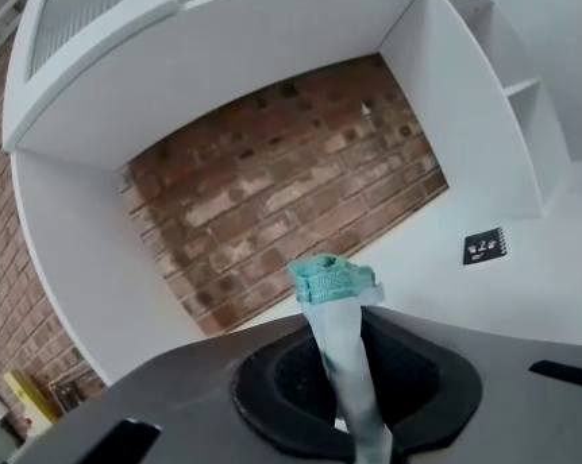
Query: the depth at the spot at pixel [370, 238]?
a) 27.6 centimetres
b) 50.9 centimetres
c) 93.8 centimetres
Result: b
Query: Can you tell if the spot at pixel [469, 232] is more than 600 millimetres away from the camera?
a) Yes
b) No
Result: b
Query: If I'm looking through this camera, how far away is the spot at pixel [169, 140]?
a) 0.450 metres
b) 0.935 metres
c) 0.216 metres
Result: a
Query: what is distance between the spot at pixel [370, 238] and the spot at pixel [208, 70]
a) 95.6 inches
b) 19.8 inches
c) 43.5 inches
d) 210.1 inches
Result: b
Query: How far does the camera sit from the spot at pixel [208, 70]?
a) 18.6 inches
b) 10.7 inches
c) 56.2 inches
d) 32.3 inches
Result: b
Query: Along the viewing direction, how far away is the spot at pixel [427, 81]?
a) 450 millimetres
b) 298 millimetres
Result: b
